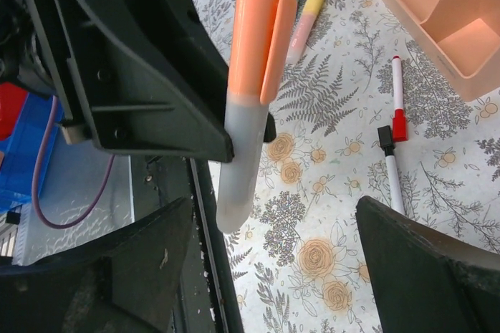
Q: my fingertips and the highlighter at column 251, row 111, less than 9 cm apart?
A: yes
